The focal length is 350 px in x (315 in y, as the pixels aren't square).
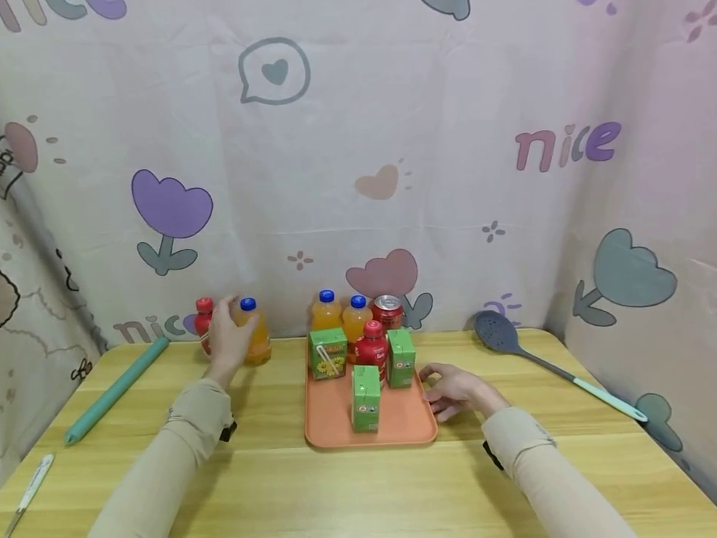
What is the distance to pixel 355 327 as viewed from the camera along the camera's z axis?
0.66 metres

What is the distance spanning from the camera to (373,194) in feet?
2.07

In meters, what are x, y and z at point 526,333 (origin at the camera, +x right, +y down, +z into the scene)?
(0.379, 0.163, 0.835)

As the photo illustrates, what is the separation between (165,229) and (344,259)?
0.34 m

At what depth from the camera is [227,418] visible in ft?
1.53

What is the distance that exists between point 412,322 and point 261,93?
58.7cm

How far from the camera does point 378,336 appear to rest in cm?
59.3

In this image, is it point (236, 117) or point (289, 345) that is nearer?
point (236, 117)

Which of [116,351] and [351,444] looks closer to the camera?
[351,444]

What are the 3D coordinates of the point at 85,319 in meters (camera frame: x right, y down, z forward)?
(-0.576, 0.119, 0.677)

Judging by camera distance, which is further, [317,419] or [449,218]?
[449,218]

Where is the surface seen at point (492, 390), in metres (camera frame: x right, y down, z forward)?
(0.192, 0.195, 0.523)

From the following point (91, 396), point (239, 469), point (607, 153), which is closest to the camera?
point (239, 469)

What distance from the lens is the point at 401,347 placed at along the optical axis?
619 millimetres

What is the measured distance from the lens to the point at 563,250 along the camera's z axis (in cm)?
75.3

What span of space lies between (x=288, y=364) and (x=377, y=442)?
9.64 inches

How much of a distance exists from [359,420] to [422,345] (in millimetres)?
291

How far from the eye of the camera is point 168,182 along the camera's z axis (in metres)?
0.56

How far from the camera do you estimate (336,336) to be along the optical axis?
0.64 meters

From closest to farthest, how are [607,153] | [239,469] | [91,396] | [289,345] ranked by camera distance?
1. [239,469]
2. [91,396]
3. [607,153]
4. [289,345]

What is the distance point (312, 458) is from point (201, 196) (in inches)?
20.01

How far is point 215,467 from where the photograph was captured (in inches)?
20.15

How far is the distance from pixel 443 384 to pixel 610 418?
0.29m
